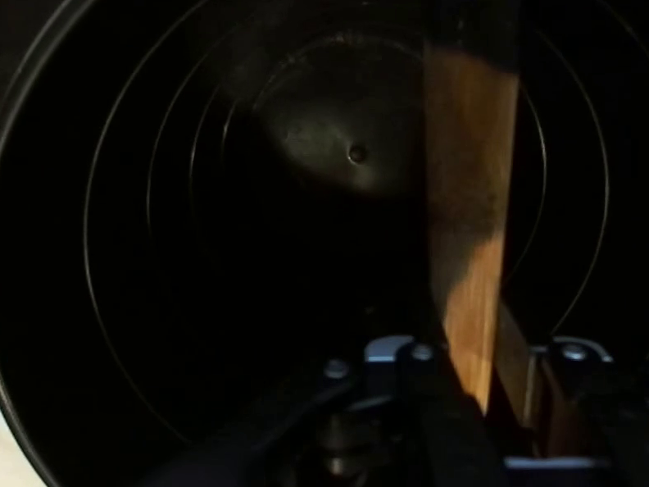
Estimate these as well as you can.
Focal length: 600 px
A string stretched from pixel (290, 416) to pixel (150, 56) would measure 161 millimeters.
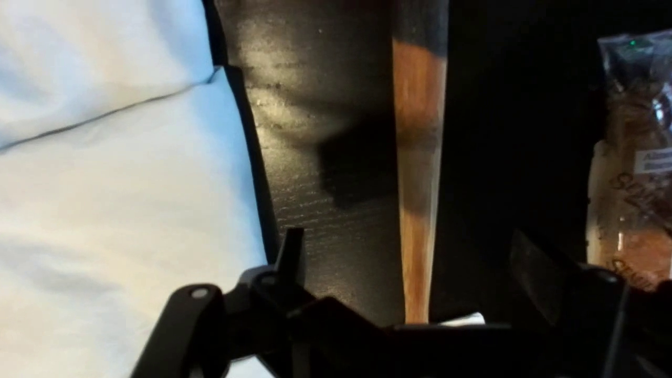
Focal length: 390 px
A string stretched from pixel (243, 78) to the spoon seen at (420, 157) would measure 87 millimeters.
